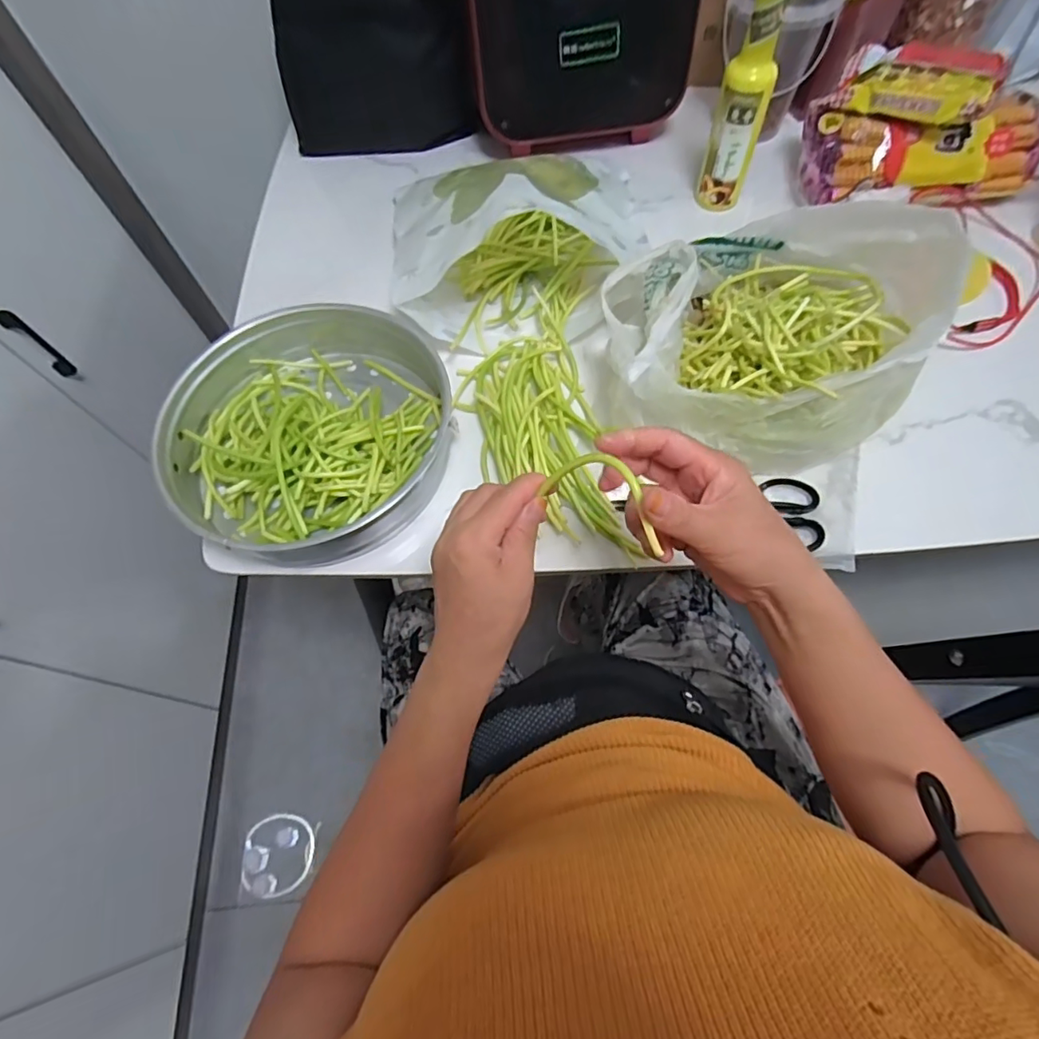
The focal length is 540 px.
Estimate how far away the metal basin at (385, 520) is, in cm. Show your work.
Endpoints: (152, 436), (451, 436)
Actual span ≈ 28.2 cm
Span in pixels = 451 - 152 = 299 px
Depth = focal length * actual span / span in pixels = 540 * 28.2 / 299 = 50.9 cm
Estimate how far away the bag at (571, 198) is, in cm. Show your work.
Endpoints: (393, 243), (647, 243)
Actual span ≈ 27.3 cm
Span in pixels = 647 - 393 = 254 px
Depth = focal length * actual span / span in pixels = 540 * 27.3 / 254 = 58.0 cm
